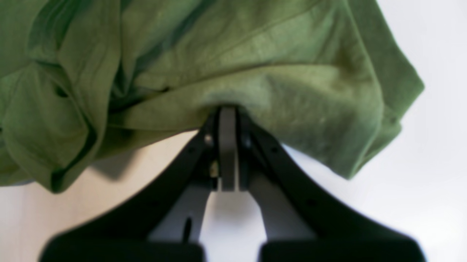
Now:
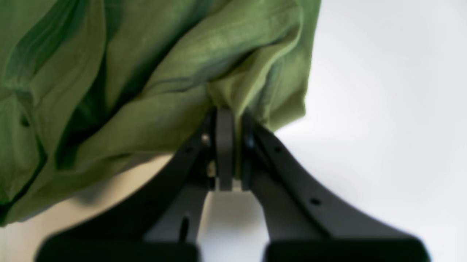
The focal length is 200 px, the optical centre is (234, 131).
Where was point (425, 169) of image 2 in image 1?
[451, 129]
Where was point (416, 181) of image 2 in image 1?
[442, 140]
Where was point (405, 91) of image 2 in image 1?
[434, 53]
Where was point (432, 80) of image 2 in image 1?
[460, 43]
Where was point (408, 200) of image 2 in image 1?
[433, 158]
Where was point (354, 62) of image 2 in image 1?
hidden
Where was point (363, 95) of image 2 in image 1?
hidden
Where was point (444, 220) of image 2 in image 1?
out of view
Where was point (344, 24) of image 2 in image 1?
out of view
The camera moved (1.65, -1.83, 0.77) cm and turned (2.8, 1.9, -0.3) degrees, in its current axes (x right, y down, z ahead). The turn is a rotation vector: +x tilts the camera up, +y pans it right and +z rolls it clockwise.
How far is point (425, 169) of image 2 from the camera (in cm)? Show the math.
Match in image 1: (451, 129)
Lens distortion: too large to triangulate
Estimated depth ~ 12.3 cm
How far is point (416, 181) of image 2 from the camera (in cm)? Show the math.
Match in image 1: (442, 140)
Lens distortion: small
Corrected for the turn = (442, 140) rotated by (-2.8, -1.9, 0.3) degrees = (429, 150)
Parallax in y = 150 - 181 = -31 px
Pixels from centre = 150 - 131 = 19 px
Depth = (focal length * move down - pixels from centre * move ahead) / parallax = (200 * (-1.83) - 19 * 0.77) / (-31) = (-366 - 14.63) / (-31) = -380.63 / (-31) = 12.3 cm
